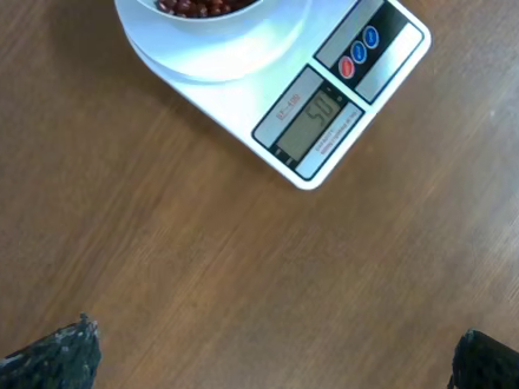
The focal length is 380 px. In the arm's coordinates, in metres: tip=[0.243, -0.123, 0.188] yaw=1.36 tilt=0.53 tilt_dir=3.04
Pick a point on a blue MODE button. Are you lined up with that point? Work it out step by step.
Blue MODE button: at (369, 33)
Where the gripper would land: (296, 274)
Offset right in the picture ~ 0.053 m
Offset up in the picture ~ 0.179 m
Picture right, in the arm's axes = (cos(yaw), sin(yaw)) = (cos(1.36), sin(1.36)) = (0.209, 0.978)
Picture up, in the arm's axes = (-sin(yaw), cos(yaw)) = (-0.978, 0.209)
Move = offset right * picture right + offset up * picture up = 0.053 * (0.209, 0.978) + 0.179 * (-0.978, 0.209) = (-0.164, 0.089) m
New position = tip + move = (0.243, -0.123) + (-0.164, 0.089) = (0.079, -0.034) m
Distance to move = sqrt((-0.164)**2 + 0.089**2) = 0.187 m
Lined up (within 0.02 m)? 0.187 >= 0.02, so no
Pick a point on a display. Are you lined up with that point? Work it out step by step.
Display: at (320, 112)
Where the gripper would land: (296, 274)
Offset right in the picture ~ 0.016 m
Offset up in the picture ~ 0.120 m
Picture right, in the arm's axes = (cos(yaw), sin(yaw)) = (cos(1.36), sin(1.36)) = (0.209, 0.978)
Picture up, in the arm's axes = (-sin(yaw), cos(yaw)) = (-0.978, 0.209)
Move = offset right * picture right + offset up * picture up = 0.016 * (0.209, 0.978) + 0.120 * (-0.978, 0.209) = (-0.114, 0.041) m
New position = tip + move = (0.243, -0.123) + (-0.114, 0.041) = (0.129, -0.082) m
Distance to move = sqrt((-0.114)**2 + 0.041**2) = 0.121 m
Lined up (within 0.02 m)? 0.121 >= 0.02, so no
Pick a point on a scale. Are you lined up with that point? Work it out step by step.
Scale: at (294, 71)
Where the gripper would land: (296, 274)
Offset right in the picture ~ -0.002 m
Offset up in the picture ~ 0.149 m
Picture right, in the arm's axes = (cos(yaw), sin(yaw)) = (cos(1.36), sin(1.36)) = (0.209, 0.978)
Picture up, in the arm's axes = (-sin(yaw), cos(yaw)) = (-0.978, 0.209)
Move = offset right * picture right + offset up * picture up = -0.002 * (0.209, 0.978) + 0.149 * (-0.978, 0.209) = (-0.146, 0.029) m
New position = tip + move = (0.243, -0.123) + (-0.146, 0.029) = (0.097, -0.094) m
Distance to move = sqrt((-0.146)**2 + 0.029**2) = 0.149 m
Lined up (within 0.02 m)? 0.149 >= 0.02, so no
